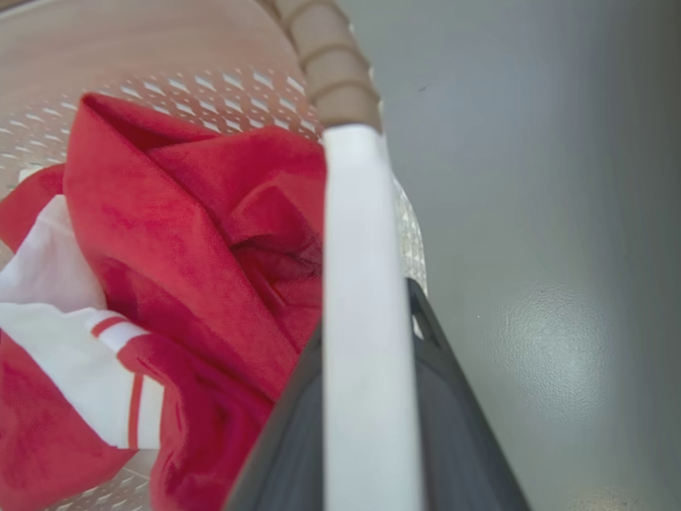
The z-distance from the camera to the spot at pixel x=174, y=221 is 5.9 inches.
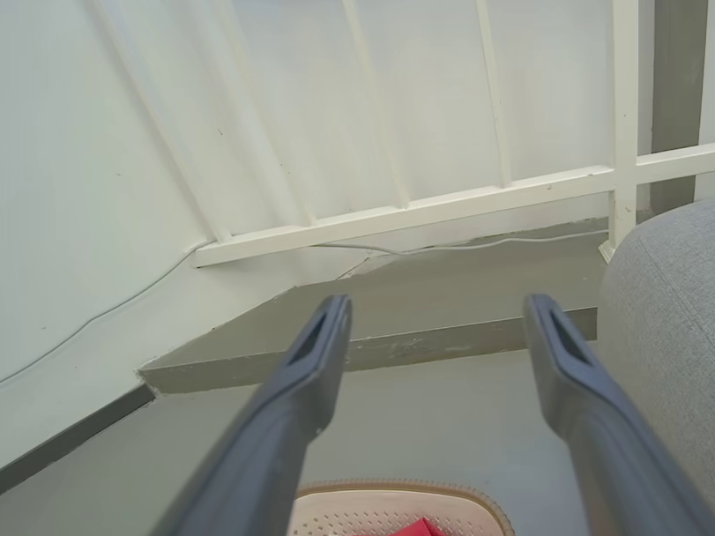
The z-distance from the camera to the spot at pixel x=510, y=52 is 28.1 inches.
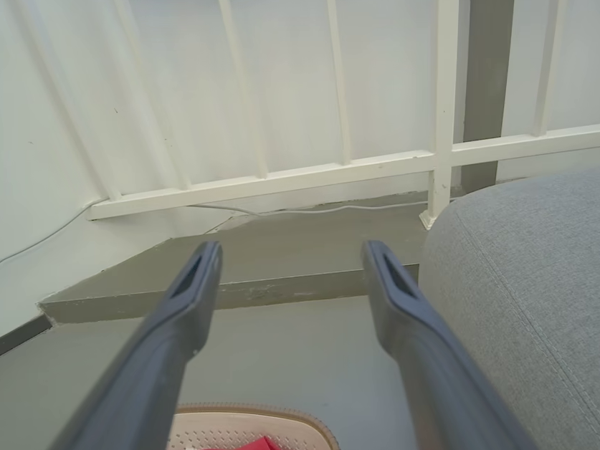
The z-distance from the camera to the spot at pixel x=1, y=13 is 24.6 inches.
